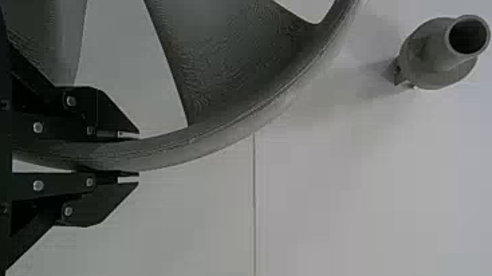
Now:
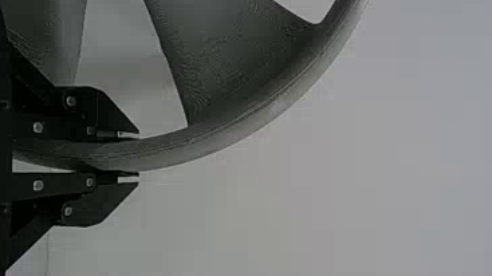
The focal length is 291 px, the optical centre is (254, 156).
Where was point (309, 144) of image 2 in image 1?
out of view
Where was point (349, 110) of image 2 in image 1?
out of view
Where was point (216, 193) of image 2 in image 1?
[424, 200]
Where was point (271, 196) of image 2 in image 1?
[480, 201]
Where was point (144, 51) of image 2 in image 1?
[344, 66]
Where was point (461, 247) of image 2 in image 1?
out of view
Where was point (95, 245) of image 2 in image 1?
[303, 256]
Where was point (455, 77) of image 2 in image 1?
out of view
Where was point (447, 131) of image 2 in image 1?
out of view
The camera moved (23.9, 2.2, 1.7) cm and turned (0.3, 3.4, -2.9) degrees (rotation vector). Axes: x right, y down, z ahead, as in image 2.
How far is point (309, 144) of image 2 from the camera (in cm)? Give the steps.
Match in image 1: out of view, so can't triangulate
Depth ≈ 35.7 cm
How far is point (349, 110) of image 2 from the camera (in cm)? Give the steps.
Match in image 1: out of view, so can't triangulate
Depth ≈ 35.6 cm
